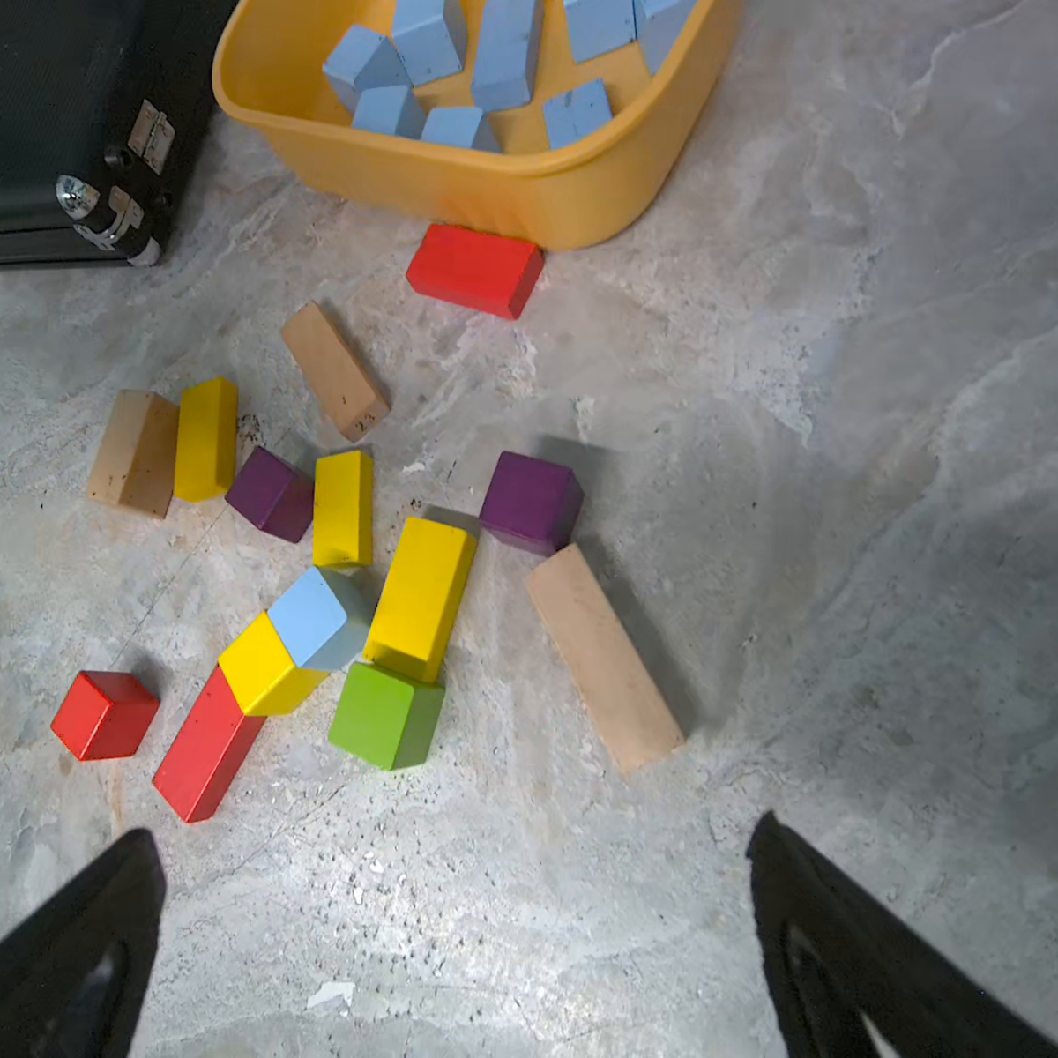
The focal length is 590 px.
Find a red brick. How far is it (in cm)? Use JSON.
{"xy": [476, 270], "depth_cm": 27.8}
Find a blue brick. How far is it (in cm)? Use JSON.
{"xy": [365, 63], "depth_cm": 31.5}
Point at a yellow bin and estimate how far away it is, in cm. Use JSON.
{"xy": [559, 200], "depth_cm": 23.5}
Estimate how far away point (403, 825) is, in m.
0.241
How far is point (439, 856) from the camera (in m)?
0.232
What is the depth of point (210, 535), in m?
0.318
